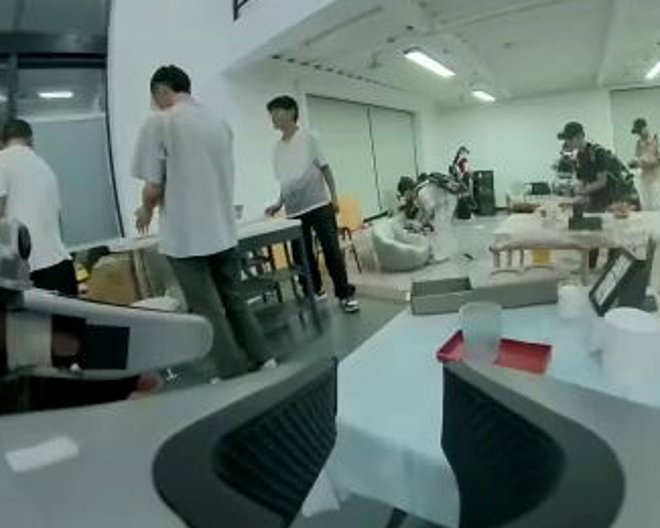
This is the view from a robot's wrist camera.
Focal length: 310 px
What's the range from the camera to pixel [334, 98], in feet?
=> 14.1ft
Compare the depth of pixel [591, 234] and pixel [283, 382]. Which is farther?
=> Pixel [591, 234]
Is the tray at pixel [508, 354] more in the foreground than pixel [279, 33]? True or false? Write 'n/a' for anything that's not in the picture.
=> True
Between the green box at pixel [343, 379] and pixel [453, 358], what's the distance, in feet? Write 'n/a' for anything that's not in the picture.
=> n/a
